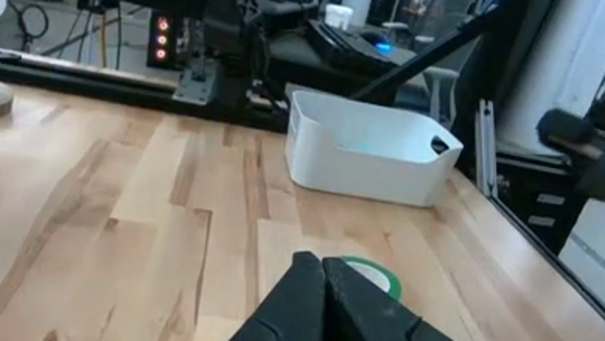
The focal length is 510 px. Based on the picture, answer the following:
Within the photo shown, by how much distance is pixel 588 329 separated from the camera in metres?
0.46

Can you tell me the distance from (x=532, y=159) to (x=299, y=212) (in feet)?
1.61

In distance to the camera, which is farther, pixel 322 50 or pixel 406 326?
pixel 322 50

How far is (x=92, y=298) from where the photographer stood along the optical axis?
1.084ft

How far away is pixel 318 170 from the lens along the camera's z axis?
0.58 metres

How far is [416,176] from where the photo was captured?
601 mm

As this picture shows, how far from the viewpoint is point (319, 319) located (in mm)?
76

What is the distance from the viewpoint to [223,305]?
1.182ft

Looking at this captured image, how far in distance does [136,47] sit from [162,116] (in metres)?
2.81

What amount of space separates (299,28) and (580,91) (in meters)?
3.13

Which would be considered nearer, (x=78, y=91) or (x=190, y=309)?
(x=190, y=309)

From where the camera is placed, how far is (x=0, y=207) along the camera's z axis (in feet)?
1.31

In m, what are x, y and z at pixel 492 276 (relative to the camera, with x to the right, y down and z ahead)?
(0.187, 0.105, 0.505)

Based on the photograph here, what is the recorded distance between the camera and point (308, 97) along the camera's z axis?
67.5cm

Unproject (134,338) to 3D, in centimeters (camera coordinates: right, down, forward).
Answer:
(-10.7, 10.6, 30.9)

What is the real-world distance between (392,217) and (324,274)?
0.49 m

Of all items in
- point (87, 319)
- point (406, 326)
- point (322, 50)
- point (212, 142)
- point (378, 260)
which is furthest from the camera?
point (322, 50)

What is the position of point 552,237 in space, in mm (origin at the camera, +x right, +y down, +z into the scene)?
(422, 114, 867)

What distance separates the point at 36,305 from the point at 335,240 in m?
0.28

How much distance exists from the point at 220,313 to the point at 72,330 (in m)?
0.10

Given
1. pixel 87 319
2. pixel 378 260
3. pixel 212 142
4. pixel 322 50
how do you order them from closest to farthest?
pixel 87 319, pixel 378 260, pixel 212 142, pixel 322 50

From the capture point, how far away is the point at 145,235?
41.1 centimetres

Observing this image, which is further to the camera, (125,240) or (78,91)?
(78,91)
